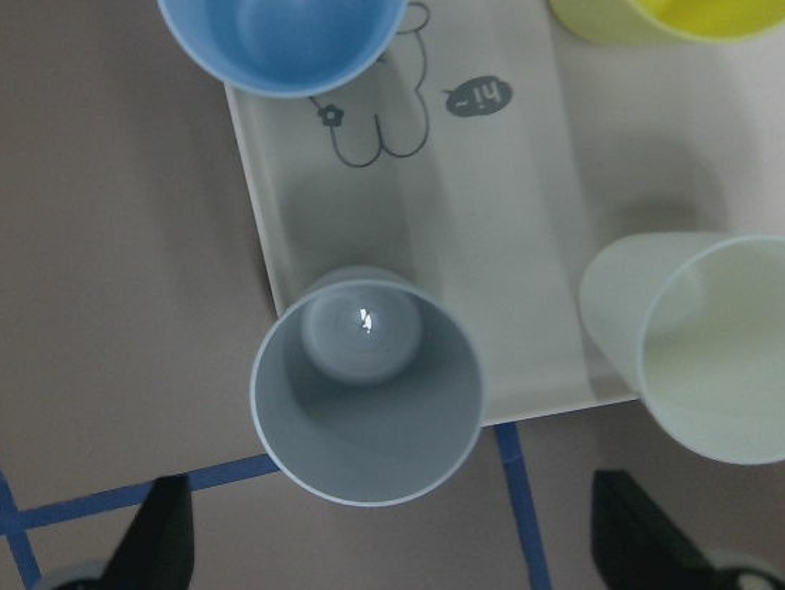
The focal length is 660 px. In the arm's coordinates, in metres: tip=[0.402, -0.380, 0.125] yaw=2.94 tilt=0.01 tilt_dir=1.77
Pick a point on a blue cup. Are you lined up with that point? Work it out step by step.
Blue cup: pixel (284, 0)
Where the gripper would land: (366, 345)
Error right in the picture ≈ -0.031 m
Error up in the picture ≈ 0.147 m
Picture right, in the arm's axes = (cos(yaw), sin(yaw)) = (cos(2.94), sin(2.94)) = (-0.980, 0.200)
Picture up, in the arm's axes = (-sin(yaw), cos(yaw)) = (-0.200, -0.980)
Move = error right × picture right + error up × picture up = -0.031 × (-0.980, 0.200) + 0.147 × (-0.200, -0.980) = (0.001, -0.150) m
Target = tip + move = (0.402, -0.380) + (0.001, -0.150) = (0.403, -0.530) m
Distance to move = √(0.001² + (-0.150)²) = 0.150 m
Lined up (within 0.02 m)? 0.150 ≥ 0.02, so no
